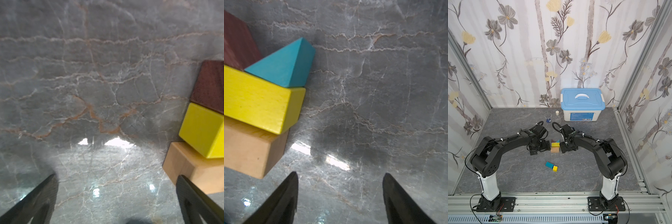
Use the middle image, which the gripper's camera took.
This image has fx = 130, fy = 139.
Q1. How far should the fingers shift up or down, in the wrist frame, to be in line with the yellow wooden brick at [244, 94]?
A1. up 0.060m

Q2. Across and up/down, how far is the teal wooden wedge at [283, 64] from where the TCP is pointing?
A2. left 0.033m, then up 0.077m

Q3. How much lateral travel brings the tool tip in line with the maroon wooden wedge at [224, 37]?
A3. left 0.069m

Q4. For alignment with the tan wooden brick at [228, 141], how should the TCP move across and up or down in its own frame?
A4. left 0.075m, then up 0.031m

Q5. What's the along-axis gap between the gripper tips and the teal wooden wedge at [283, 64]?
A5. approximately 0.015m

